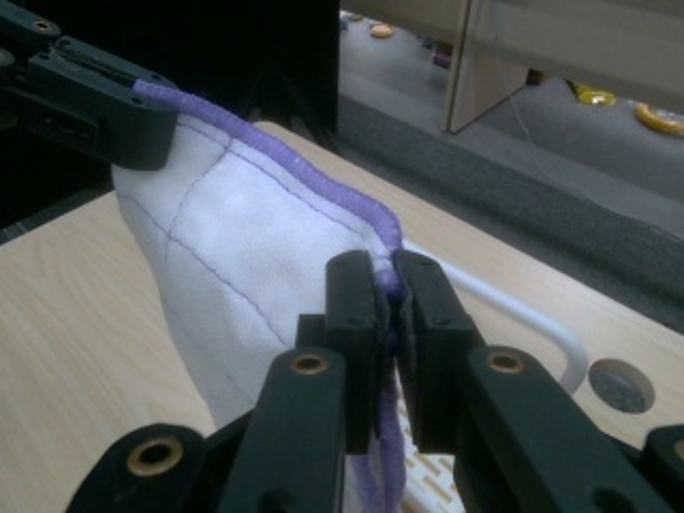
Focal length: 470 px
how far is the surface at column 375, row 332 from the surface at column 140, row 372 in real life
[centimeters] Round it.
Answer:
Approx. 37 centimeters
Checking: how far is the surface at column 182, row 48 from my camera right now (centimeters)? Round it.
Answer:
Approx. 124 centimeters
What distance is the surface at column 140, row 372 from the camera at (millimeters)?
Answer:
Approx. 387 millimeters
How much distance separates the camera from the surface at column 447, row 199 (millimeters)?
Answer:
Approx. 1516 millimeters
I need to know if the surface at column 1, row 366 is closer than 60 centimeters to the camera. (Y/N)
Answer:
Y
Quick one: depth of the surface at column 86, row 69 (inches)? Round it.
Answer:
Approx. 5 inches
